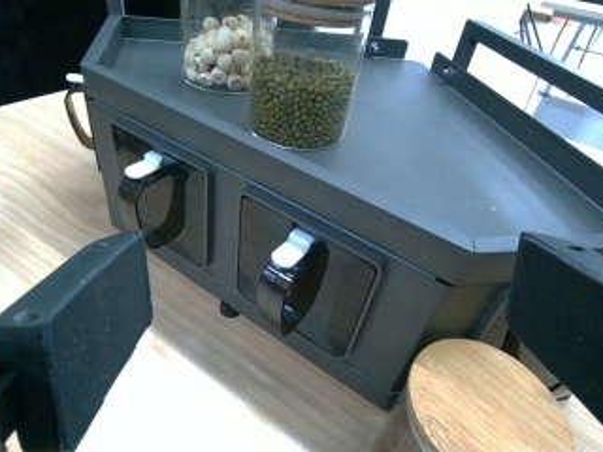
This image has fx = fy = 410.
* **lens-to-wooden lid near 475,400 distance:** 139 mm.
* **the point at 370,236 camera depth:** 151 mm.
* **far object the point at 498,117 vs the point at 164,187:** The point at 498,117.
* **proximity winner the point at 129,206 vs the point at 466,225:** The point at 466,225.
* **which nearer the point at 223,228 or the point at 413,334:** The point at 413,334.
